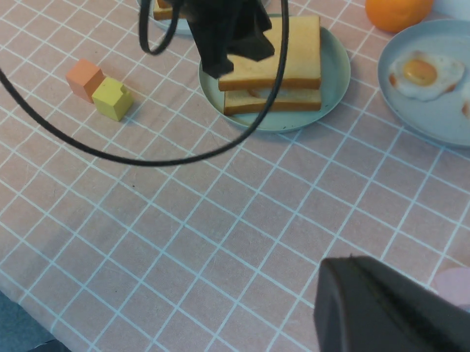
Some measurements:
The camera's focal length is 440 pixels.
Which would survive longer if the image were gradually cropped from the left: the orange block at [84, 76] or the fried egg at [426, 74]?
The fried egg.
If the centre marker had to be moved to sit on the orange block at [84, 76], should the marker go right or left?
Left.
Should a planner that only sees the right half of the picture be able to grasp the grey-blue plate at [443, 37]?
Yes.
